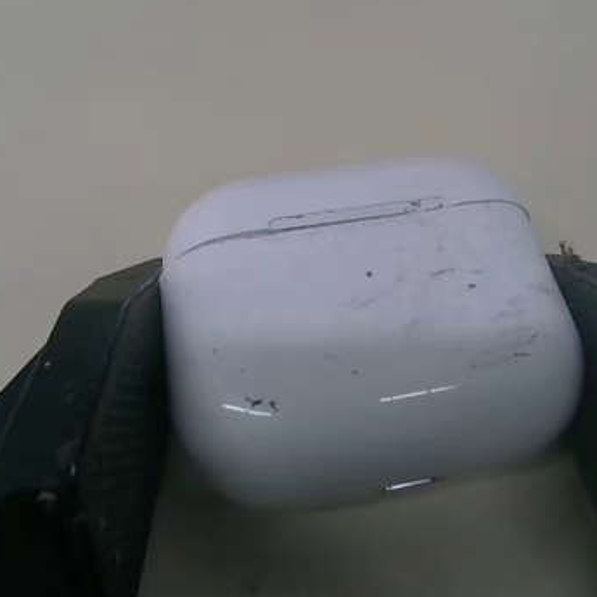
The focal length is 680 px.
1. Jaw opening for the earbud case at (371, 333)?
4.8 cm
